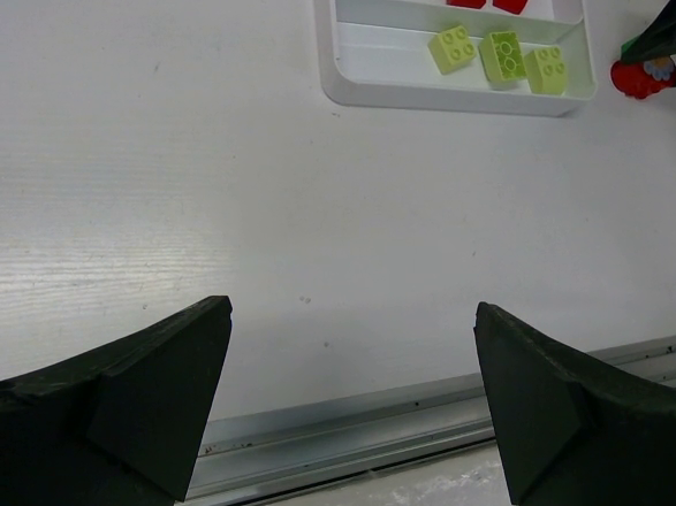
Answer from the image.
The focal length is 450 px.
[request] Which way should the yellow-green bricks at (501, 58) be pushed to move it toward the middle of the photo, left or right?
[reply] left
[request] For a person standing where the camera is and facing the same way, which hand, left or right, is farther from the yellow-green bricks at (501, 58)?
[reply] left
